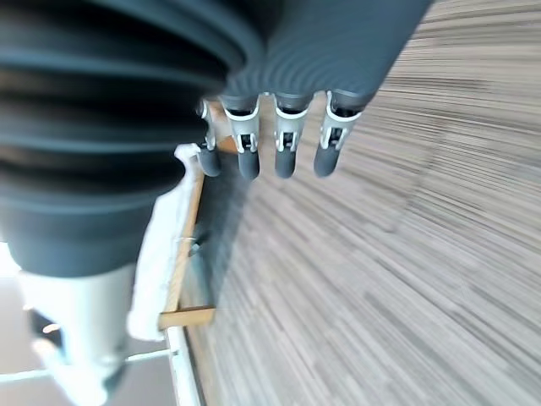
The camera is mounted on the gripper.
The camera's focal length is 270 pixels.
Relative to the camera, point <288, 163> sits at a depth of 7.0 inches.
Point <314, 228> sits 40.9 inches from the camera.
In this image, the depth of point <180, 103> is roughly 2.5 inches.
